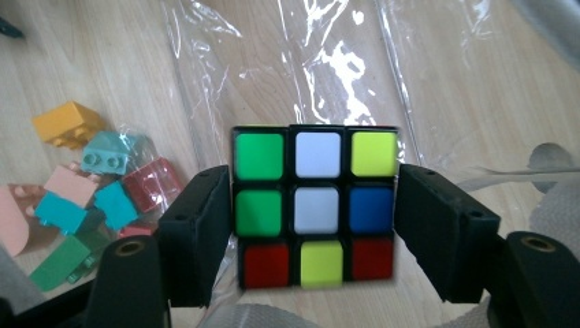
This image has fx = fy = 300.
Does the width of the colour puzzle cube exceed 30 millimetres? Yes or no?
yes
